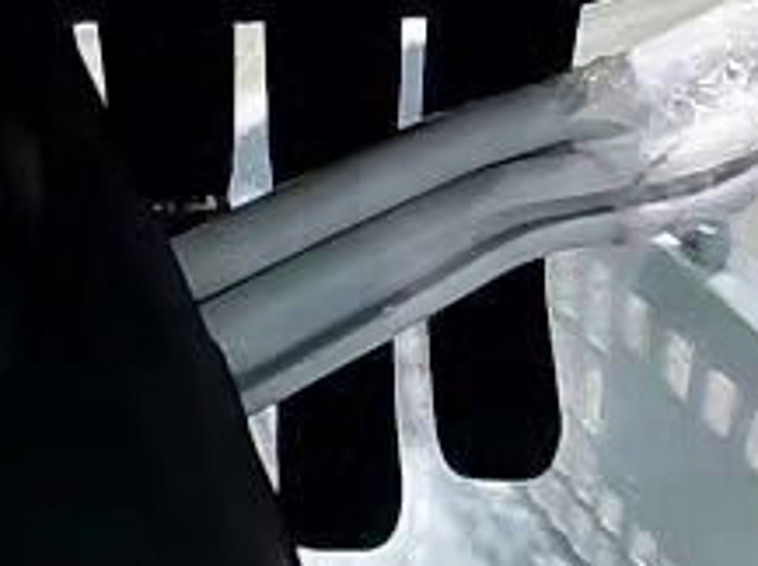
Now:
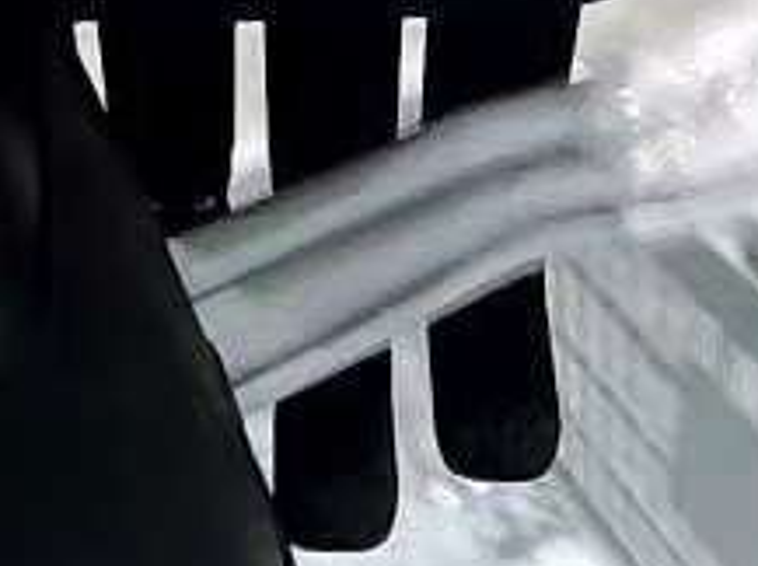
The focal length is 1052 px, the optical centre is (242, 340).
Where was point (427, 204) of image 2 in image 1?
moved
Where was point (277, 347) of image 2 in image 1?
moved
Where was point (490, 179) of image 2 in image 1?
moved
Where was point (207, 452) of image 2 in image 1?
on the gripper
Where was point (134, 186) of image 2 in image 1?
on the gripper
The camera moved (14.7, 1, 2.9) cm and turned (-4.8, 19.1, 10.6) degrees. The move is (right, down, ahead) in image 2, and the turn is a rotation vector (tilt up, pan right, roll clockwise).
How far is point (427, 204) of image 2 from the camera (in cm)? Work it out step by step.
In image 1: it moved, so can't triangulate
Depth by eye ≈ 10.3 cm
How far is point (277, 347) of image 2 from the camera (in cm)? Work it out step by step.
In image 1: it moved, so can't triangulate
Depth by eye ≈ 9.8 cm
